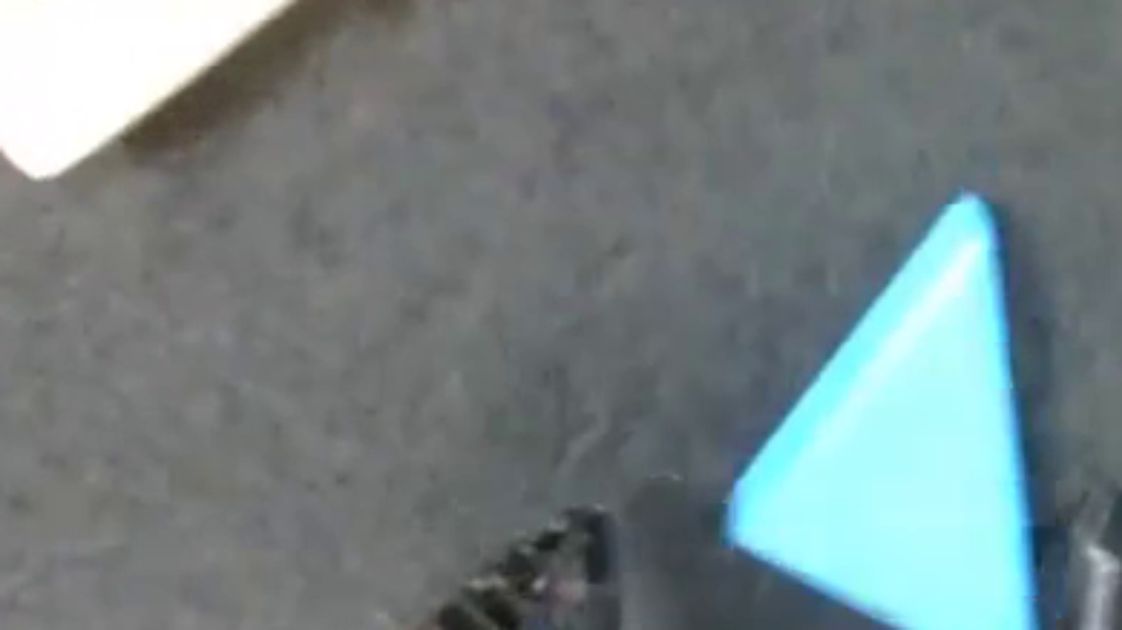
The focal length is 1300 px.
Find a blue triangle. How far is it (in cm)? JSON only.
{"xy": [907, 453], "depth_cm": 11.5}
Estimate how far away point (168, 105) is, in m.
0.11
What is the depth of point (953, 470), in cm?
11.5
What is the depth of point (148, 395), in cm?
12.9
